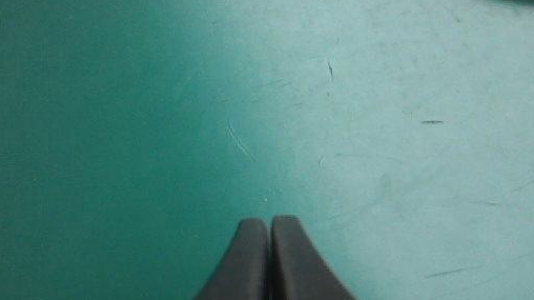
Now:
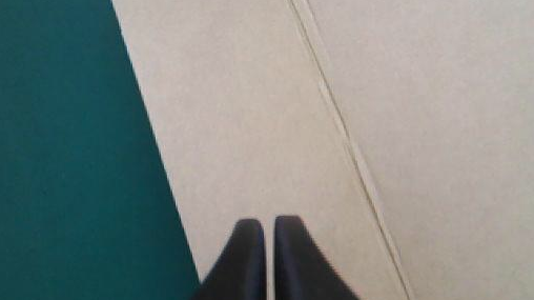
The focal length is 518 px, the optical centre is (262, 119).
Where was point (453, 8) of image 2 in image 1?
out of view
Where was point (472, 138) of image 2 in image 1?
out of view
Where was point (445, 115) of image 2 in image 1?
out of view
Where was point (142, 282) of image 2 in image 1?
[82, 13]
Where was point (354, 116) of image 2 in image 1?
out of view
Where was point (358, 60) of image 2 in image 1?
out of view
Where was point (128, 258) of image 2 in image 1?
out of view
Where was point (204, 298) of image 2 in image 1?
on the gripper
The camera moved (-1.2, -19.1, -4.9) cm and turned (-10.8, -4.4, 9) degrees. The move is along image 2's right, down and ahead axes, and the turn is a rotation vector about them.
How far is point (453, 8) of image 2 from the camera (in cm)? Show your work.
Same point in image 1: out of view, so can't triangulate
Depth by eye ≈ 28.4 cm
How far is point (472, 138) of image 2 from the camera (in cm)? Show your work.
Same point in image 1: out of view, so can't triangulate
Depth by eye ≈ 27.4 cm
